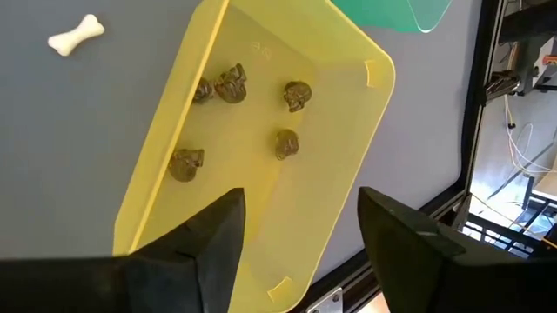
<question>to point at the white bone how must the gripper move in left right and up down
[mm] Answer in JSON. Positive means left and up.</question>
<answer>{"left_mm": 110, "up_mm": 63}</answer>
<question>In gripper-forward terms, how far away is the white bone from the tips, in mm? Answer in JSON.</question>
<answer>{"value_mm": 54}</answer>
